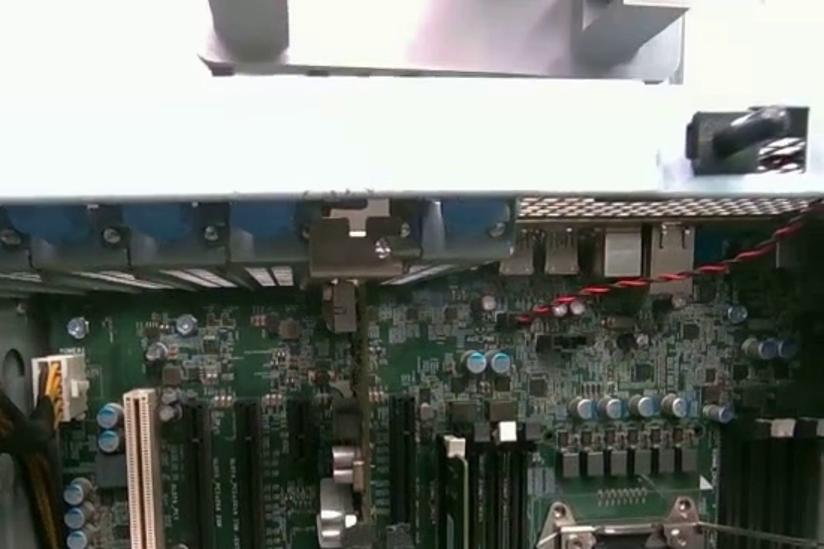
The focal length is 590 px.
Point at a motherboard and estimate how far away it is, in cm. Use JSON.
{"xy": [480, 431], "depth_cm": 22.5}
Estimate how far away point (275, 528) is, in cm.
23.9
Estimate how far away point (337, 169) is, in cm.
8.4
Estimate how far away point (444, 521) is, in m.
0.243
